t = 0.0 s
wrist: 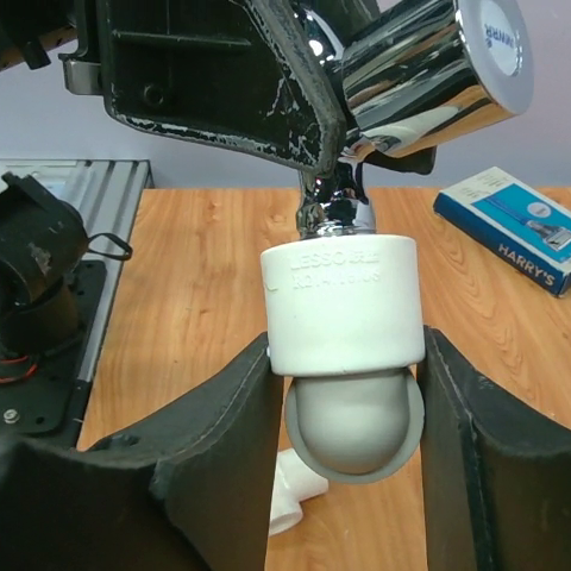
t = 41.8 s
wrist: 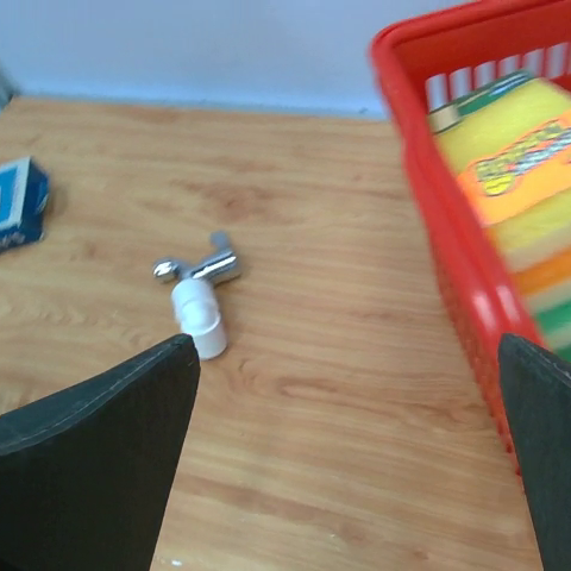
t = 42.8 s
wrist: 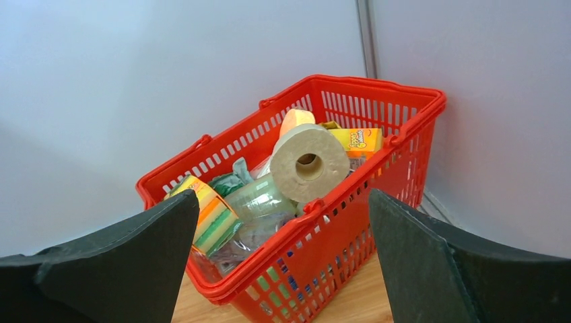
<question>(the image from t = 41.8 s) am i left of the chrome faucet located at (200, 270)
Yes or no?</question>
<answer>No</answer>
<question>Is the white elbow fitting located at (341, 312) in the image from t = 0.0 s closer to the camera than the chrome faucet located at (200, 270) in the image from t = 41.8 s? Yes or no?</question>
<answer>Yes</answer>
